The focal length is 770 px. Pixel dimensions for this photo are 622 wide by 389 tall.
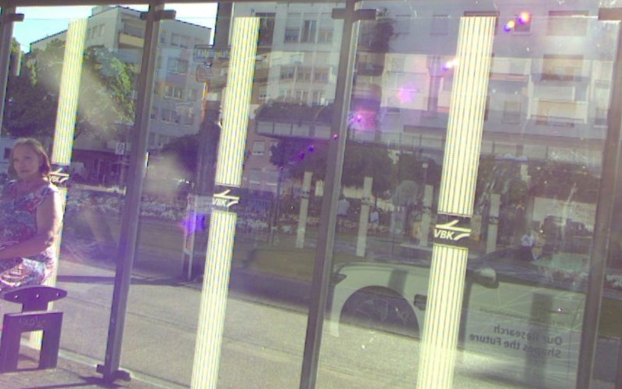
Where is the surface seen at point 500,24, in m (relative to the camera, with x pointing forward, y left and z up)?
(3.71, -0.88, 0.77)

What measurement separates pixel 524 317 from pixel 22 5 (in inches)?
370

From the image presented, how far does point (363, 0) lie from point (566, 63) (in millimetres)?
51889

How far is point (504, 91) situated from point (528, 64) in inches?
87.0

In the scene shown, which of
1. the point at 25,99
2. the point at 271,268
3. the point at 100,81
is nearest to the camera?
the point at 271,268

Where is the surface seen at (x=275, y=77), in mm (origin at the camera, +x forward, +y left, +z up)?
(59485, 2877, 8739)

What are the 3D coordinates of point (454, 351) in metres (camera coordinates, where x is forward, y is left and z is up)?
(9.20, -1.66, -1.76)

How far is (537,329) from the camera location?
1119 centimetres

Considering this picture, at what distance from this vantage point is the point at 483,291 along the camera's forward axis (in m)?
14.5

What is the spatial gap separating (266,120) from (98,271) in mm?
23140

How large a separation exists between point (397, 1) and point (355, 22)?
232 mm

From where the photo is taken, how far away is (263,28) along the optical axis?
426 centimetres

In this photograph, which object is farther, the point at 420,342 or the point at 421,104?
the point at 421,104

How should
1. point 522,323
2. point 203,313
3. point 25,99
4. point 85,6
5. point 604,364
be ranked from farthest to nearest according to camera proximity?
point 25,99 → point 522,323 → point 604,364 → point 203,313 → point 85,6

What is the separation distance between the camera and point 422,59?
55.1m

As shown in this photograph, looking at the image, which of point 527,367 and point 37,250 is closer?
point 37,250

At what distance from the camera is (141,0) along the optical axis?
459 centimetres

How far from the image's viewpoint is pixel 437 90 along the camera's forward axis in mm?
54517

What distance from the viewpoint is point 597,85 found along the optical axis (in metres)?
50.0

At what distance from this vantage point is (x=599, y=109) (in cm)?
5000

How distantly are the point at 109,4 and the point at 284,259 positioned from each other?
38.1 feet

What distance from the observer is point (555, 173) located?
3674cm

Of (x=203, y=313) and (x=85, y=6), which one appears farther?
(x=203, y=313)
